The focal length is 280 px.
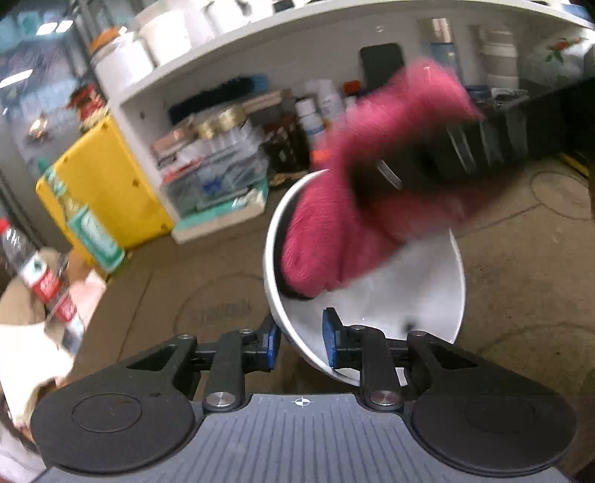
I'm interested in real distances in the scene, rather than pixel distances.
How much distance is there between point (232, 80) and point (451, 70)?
0.401 m

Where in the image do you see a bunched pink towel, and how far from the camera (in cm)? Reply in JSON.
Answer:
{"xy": [335, 242], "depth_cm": 13.4}

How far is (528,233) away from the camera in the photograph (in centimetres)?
20.0

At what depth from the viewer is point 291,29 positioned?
1.087ft

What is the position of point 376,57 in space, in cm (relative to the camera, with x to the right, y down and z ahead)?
(10.1, -27.3, 30.9)

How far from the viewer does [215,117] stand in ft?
1.118

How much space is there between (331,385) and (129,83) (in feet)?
1.453

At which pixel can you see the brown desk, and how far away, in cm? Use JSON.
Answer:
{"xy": [521, 282], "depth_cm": 16.9}

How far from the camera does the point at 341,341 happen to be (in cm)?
10.5

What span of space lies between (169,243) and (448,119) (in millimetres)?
409

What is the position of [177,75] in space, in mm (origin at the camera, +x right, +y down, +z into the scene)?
(-206, -288, 352)

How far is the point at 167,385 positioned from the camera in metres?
0.063

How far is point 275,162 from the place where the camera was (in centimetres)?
40.6

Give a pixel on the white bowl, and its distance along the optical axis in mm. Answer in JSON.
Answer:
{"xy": [420, 297], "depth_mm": 157}

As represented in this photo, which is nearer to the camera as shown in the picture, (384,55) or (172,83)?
(384,55)

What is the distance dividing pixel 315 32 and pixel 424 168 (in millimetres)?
470

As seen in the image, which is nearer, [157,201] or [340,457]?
[340,457]

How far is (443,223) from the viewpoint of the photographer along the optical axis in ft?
0.343

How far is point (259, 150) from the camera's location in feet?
1.234

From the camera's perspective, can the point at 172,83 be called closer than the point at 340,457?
No
